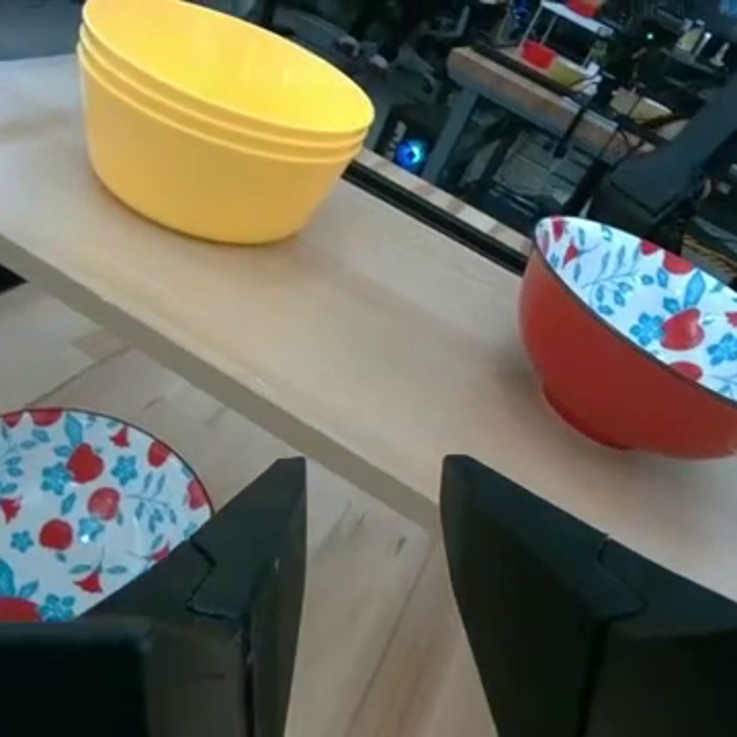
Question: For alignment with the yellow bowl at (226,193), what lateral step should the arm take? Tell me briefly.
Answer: Around 4.5 centimeters to the left.

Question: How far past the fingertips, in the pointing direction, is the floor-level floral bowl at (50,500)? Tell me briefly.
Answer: 16.9 centimeters from the fingertips.

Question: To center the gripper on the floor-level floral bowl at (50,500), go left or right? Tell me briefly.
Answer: Left, judging by the image.

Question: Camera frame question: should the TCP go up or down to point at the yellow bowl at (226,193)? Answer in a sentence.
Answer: That's a move up.

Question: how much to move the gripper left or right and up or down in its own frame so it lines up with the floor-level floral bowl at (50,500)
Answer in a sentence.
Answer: It's 13.4 centimeters to the left and 10.3 centimeters down.

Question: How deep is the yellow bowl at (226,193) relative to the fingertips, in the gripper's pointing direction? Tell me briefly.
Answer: Approx. 15.6 centimeters.

